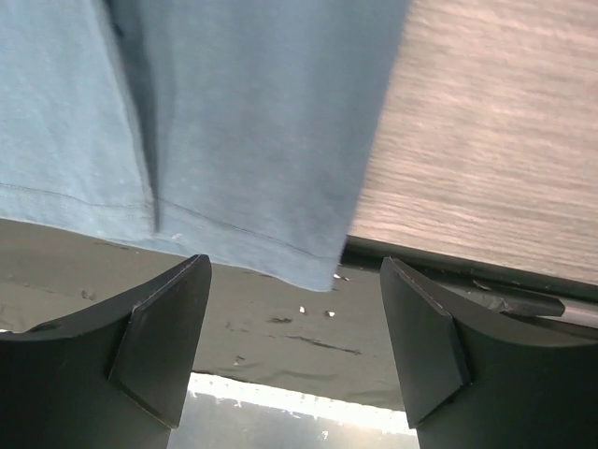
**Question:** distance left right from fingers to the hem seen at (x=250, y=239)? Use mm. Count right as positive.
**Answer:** -26

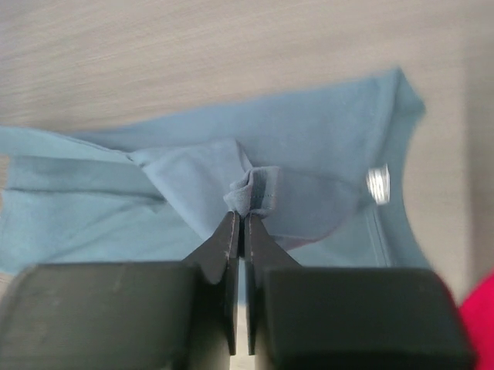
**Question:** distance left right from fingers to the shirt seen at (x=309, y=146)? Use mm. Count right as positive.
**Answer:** 64

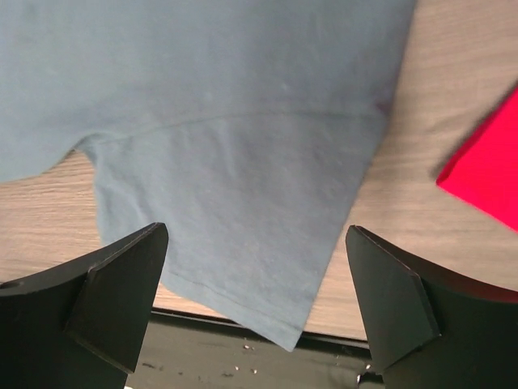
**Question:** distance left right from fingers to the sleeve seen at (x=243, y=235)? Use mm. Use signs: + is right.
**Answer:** -10

